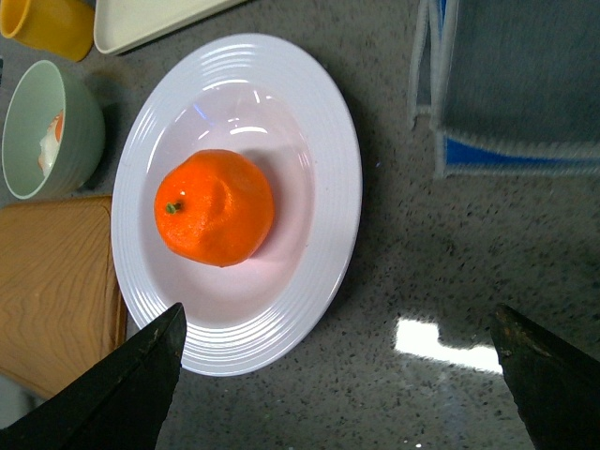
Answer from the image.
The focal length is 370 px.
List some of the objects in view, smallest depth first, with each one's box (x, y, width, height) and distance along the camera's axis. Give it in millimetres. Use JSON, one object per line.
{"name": "blue gray cloth", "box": [409, 0, 191, 176], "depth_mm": 171}
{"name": "orange tangerine", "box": [154, 149, 121, 118], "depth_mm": 208}
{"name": "white plate", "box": [112, 34, 250, 342], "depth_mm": 240}
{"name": "wooden board", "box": [0, 197, 127, 201], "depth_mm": 370}
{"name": "light green cup", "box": [2, 60, 103, 140], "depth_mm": 380}
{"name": "yellow cup", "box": [0, 0, 95, 61], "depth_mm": 396}

